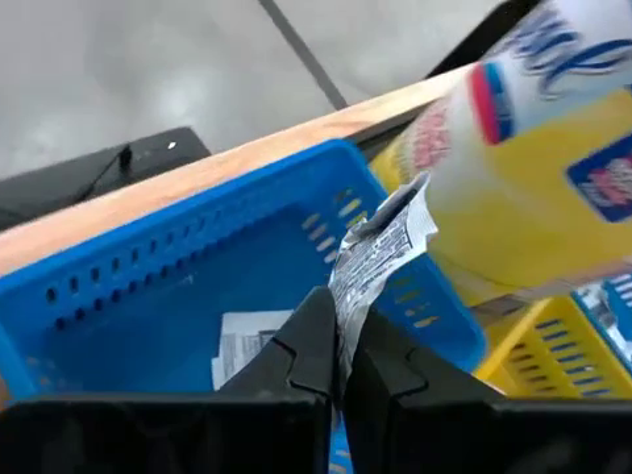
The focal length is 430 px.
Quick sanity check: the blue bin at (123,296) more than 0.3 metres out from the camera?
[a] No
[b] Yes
[a]

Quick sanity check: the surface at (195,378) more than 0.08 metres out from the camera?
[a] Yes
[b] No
[a]

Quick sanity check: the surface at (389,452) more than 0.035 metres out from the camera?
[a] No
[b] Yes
[b]

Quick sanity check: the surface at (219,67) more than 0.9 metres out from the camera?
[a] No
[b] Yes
[b]

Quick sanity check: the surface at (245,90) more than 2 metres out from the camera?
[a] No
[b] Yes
[a]

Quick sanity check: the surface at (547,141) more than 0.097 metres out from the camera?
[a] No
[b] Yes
[b]

